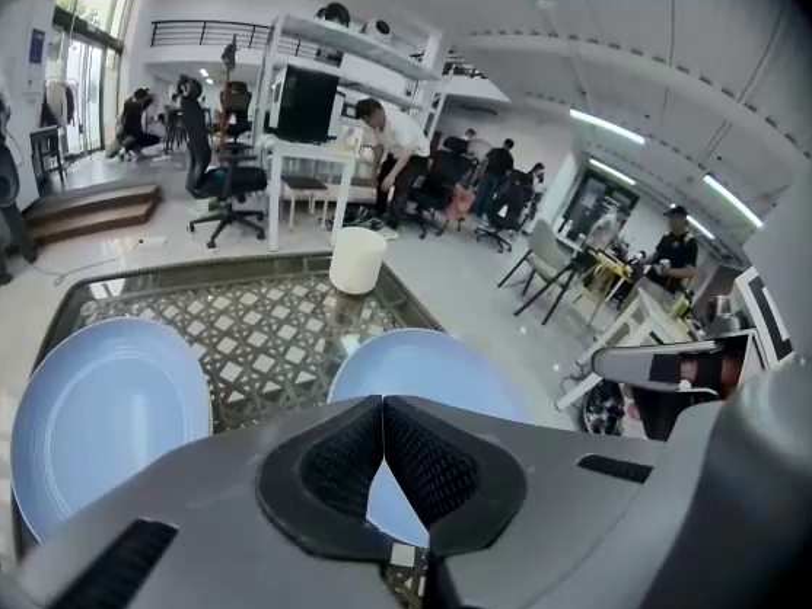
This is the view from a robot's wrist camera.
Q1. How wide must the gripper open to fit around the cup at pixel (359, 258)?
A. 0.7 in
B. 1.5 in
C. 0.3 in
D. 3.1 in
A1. D. 3.1 in

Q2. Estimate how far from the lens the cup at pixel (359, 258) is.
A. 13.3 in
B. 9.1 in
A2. A. 13.3 in

